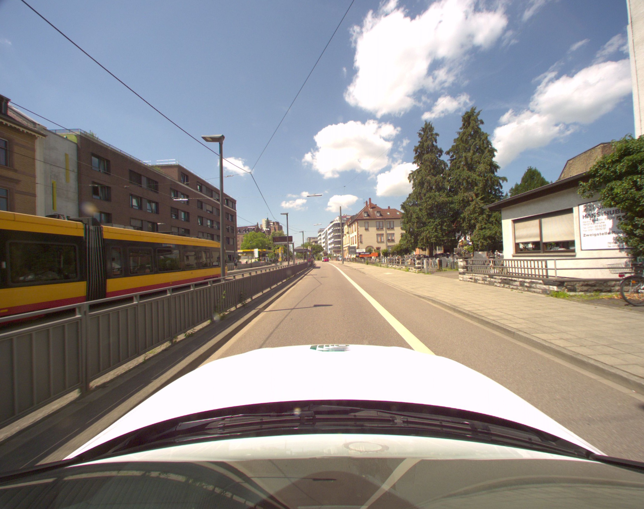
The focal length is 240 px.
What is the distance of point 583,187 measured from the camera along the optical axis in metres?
7.65

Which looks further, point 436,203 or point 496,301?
point 436,203

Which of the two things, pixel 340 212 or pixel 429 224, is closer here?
pixel 429 224

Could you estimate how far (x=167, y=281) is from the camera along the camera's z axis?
1314 centimetres

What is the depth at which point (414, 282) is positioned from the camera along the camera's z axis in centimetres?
1243

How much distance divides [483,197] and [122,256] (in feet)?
97.4

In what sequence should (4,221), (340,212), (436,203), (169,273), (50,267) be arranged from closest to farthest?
(4,221) → (50,267) → (169,273) → (436,203) → (340,212)

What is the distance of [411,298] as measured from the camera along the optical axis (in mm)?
8382

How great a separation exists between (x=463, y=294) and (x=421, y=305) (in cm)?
196

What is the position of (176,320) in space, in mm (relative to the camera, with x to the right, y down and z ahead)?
(-2600, 1146, 4172)

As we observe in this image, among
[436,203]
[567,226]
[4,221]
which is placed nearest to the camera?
[4,221]

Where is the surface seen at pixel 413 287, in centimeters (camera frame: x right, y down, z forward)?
(390, 154, 1080)

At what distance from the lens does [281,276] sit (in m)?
13.8

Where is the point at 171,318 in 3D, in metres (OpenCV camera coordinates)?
(-2.60, 1.08, 4.04)

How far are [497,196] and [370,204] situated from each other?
45175mm

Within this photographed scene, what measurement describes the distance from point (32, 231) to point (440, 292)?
520 inches

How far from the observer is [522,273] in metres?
8.29

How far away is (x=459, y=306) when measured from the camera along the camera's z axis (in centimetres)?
639

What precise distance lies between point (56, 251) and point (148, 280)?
3294 millimetres

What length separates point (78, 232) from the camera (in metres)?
8.57

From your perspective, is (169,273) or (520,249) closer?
(520,249)

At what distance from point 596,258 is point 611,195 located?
77.1 inches

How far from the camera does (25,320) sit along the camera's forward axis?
22.9ft
